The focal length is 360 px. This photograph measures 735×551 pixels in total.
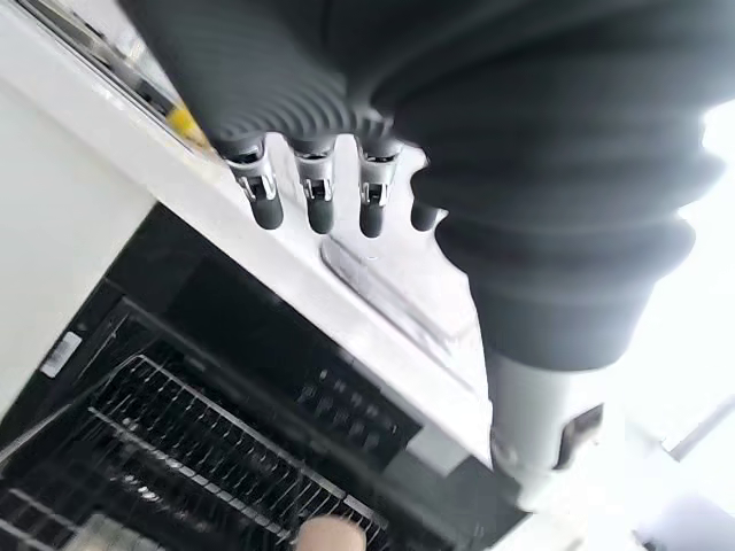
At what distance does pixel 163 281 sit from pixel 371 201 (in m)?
0.294

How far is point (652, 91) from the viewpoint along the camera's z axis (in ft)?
0.154

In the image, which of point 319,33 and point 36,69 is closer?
point 319,33

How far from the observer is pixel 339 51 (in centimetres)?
6.2

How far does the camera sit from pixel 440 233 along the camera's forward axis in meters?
0.074

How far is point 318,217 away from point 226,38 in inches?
4.80

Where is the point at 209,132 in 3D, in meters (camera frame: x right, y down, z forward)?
(-0.044, -0.043, 0.095)

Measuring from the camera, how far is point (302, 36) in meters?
0.062

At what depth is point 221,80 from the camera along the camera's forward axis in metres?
0.075

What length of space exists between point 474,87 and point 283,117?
4.9cm

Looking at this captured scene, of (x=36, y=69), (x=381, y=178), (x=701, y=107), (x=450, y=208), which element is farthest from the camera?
(x=36, y=69)

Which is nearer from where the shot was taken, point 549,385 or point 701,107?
point 701,107

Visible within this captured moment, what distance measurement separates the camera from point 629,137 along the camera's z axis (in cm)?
5.0

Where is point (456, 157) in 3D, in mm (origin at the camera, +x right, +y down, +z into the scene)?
(14, -24, 63)

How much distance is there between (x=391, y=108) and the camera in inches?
2.70

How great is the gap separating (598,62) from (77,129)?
0.391 metres

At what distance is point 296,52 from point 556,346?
7.3 centimetres

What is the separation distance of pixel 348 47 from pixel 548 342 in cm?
6.4

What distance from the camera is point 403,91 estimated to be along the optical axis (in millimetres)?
63

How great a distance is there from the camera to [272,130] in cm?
9.3

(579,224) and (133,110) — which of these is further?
(133,110)

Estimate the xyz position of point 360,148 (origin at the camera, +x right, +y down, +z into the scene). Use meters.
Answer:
(-0.006, -0.056, 0.136)

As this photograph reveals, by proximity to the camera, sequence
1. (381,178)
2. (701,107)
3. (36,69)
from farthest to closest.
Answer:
(36,69), (381,178), (701,107)
